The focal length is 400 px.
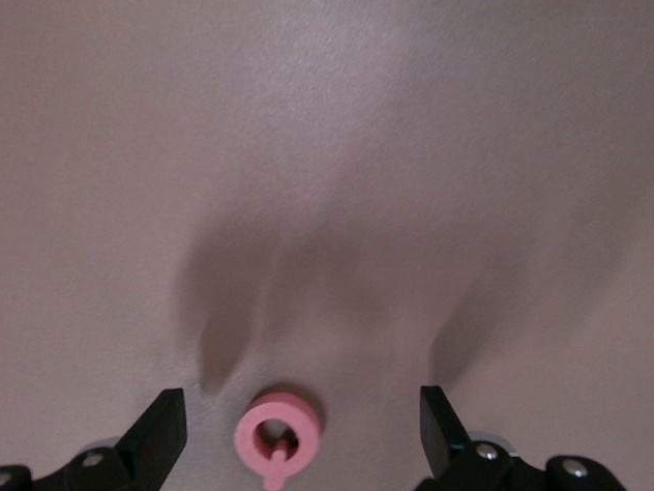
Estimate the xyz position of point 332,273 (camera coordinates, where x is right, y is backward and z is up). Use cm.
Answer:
(0.2, -15.3, -1.1)

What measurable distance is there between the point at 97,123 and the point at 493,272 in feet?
0.52

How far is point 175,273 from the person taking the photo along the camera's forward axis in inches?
6.10

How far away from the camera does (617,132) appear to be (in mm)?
142

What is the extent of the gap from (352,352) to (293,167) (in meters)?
0.07

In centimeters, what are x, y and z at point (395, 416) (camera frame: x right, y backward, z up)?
(2.8, -16.0, -6.9)

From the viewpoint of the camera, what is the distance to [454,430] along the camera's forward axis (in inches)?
4.54

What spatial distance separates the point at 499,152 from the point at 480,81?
2.6cm

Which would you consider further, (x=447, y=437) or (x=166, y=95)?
(x=166, y=95)

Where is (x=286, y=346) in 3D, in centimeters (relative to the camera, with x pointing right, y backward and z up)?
(-1.6, -15.8, -4.0)

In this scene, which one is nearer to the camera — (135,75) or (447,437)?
(447,437)

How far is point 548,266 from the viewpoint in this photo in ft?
0.49

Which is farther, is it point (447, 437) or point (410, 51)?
point (410, 51)

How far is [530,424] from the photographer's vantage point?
0.521ft

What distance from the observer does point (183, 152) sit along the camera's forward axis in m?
0.15

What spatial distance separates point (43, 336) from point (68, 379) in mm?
20

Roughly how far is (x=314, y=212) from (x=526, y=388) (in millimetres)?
109

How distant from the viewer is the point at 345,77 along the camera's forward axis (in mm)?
143

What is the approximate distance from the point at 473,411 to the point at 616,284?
0.241 ft

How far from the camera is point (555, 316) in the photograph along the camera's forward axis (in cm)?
15.2

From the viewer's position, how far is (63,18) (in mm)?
144
